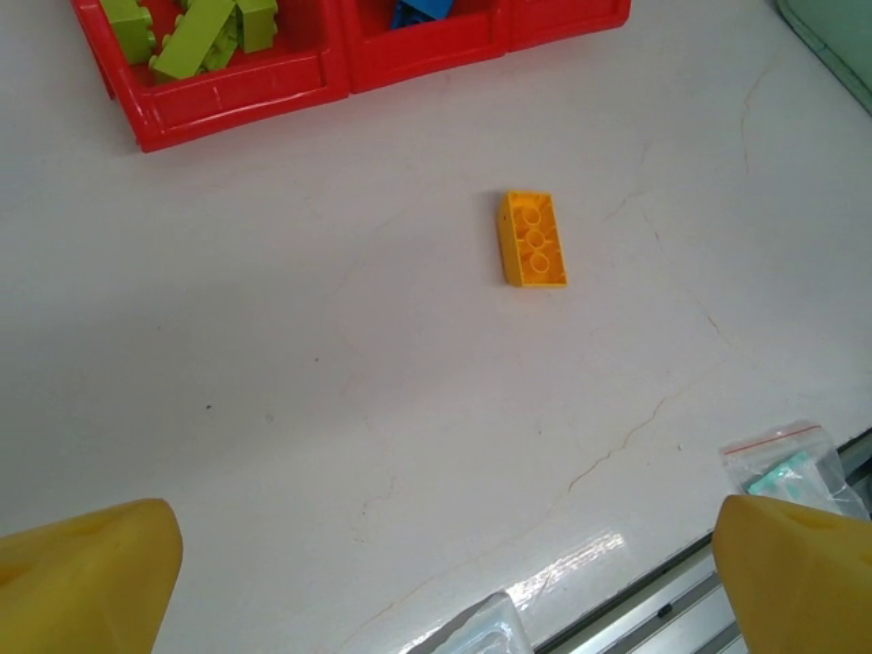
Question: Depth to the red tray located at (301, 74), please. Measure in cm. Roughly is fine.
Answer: 29 cm

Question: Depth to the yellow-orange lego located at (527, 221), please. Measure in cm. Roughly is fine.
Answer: 34 cm

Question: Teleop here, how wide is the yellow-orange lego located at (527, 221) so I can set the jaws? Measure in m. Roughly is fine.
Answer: 0.04 m

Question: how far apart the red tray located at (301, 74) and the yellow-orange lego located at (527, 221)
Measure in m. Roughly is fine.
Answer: 0.16 m

